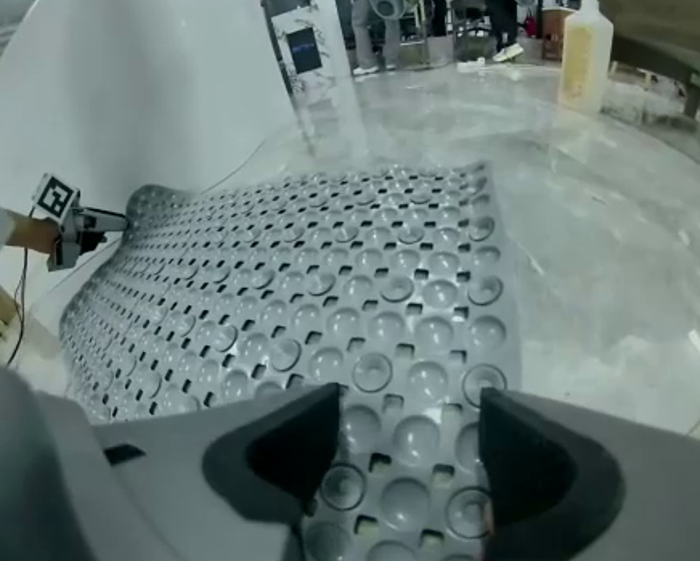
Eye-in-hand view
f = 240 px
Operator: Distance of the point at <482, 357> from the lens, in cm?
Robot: 11.1
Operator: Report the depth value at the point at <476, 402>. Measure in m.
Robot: 0.099
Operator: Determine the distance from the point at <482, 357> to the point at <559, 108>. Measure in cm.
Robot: 62.5
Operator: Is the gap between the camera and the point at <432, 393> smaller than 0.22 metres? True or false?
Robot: True.
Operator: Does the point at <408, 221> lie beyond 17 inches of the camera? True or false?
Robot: False.
